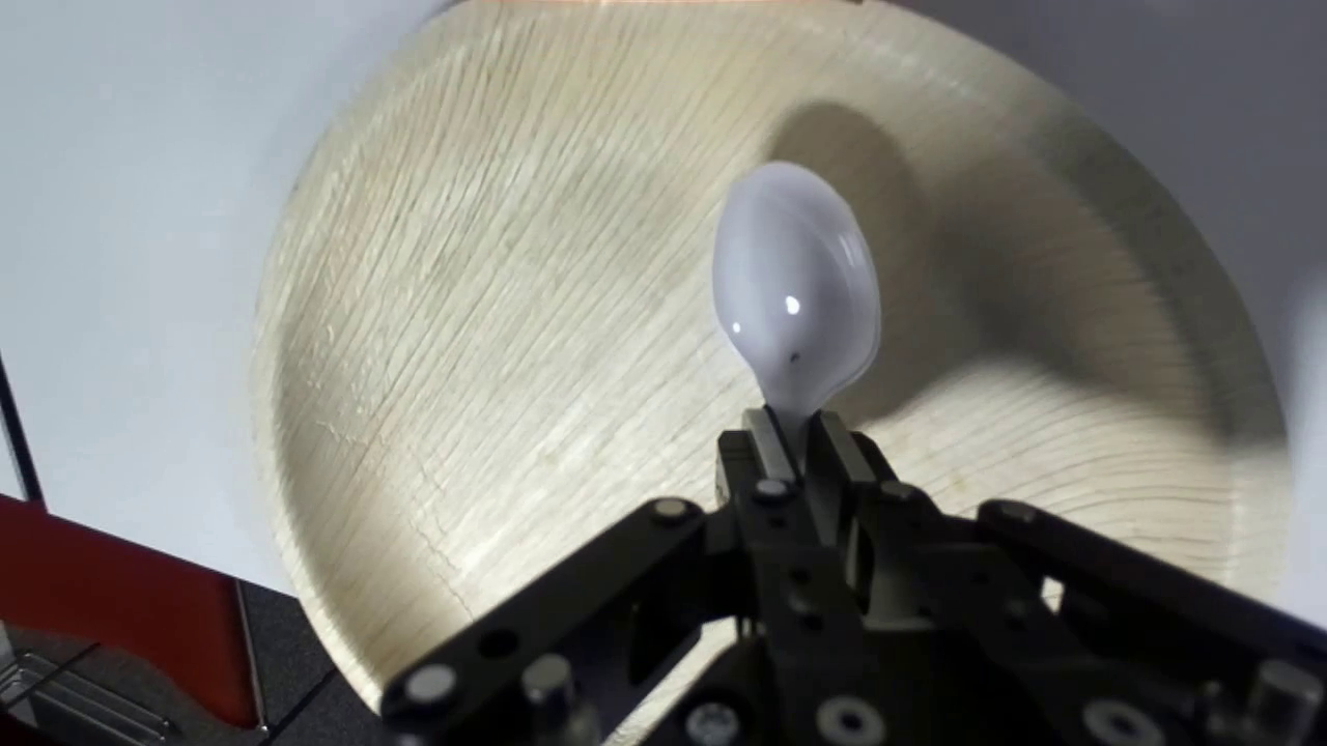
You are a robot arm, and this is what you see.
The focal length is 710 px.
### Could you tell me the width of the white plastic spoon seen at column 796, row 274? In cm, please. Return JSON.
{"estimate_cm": 3.8}

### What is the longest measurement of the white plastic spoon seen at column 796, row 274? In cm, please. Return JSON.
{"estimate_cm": 5.3}

